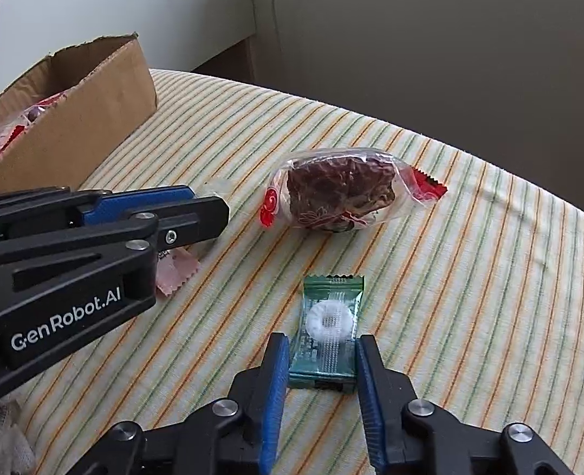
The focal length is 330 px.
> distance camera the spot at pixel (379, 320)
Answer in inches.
5.0 in
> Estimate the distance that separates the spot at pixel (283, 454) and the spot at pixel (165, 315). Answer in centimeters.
7.7 cm
